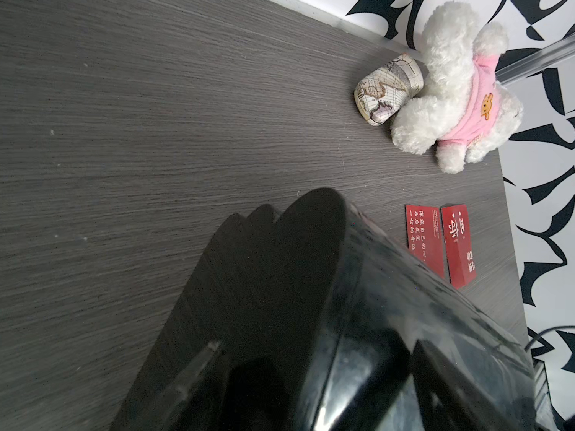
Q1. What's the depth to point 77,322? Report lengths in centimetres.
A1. 19.5

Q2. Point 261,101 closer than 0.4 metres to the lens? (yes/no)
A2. yes

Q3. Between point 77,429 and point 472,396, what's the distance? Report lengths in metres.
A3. 0.243

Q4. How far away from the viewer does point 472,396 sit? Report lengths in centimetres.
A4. 6.1

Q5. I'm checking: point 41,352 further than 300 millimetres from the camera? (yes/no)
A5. no

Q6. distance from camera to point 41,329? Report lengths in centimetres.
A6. 18.7

